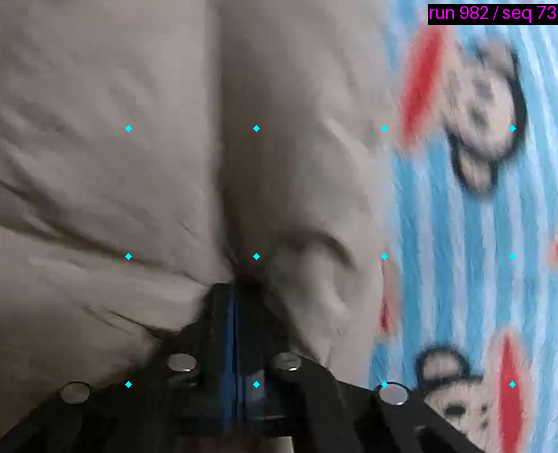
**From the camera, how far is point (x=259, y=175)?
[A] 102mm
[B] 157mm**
[A] 102mm

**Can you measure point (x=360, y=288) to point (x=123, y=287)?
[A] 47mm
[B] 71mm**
[B] 71mm

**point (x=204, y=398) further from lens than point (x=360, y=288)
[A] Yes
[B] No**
[B] No

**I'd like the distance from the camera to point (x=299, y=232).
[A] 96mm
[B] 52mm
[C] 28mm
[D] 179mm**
[A] 96mm

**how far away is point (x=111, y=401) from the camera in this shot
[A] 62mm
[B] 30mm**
[A] 62mm

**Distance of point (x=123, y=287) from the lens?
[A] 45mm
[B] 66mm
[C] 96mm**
[C] 96mm

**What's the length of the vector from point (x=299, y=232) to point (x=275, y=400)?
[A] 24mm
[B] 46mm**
[B] 46mm

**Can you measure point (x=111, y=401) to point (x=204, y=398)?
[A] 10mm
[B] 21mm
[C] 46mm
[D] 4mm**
[B] 21mm

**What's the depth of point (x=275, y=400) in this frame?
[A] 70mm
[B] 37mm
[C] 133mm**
[A] 70mm

